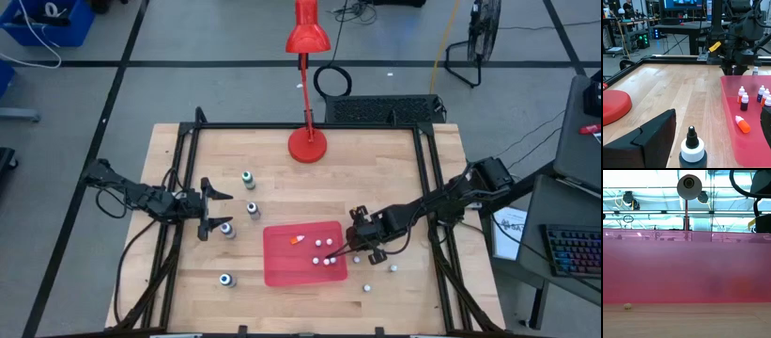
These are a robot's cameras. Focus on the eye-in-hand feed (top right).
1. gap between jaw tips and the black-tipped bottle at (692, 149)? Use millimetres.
89 millimetres.
